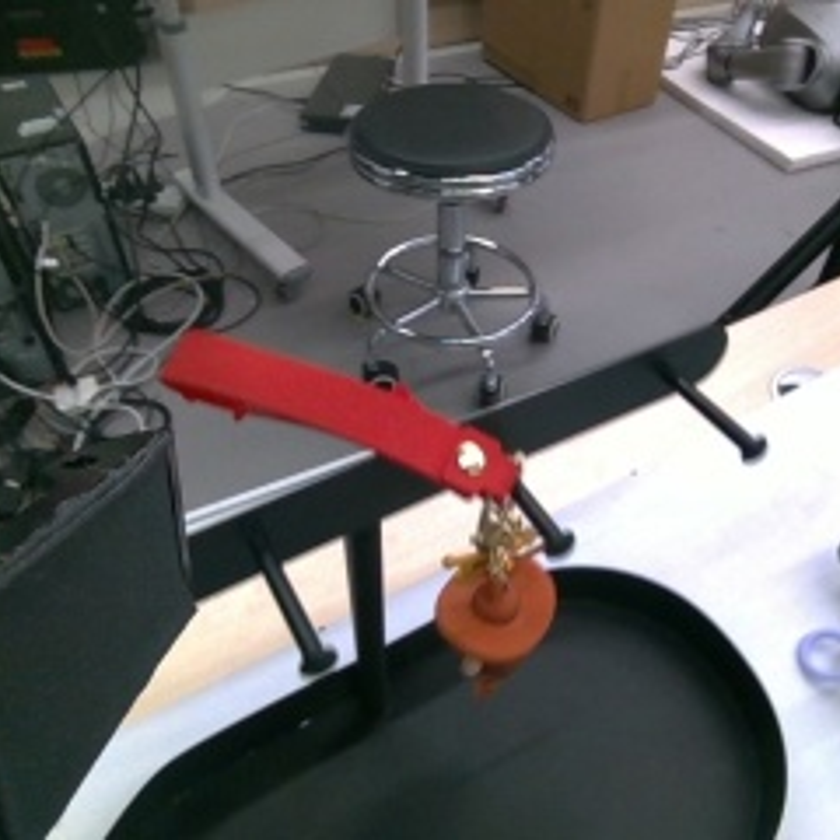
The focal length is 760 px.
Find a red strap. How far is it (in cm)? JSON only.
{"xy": [229, 376], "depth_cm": 21.3}
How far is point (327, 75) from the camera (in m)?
2.191
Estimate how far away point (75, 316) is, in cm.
146.7
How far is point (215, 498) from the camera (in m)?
1.202
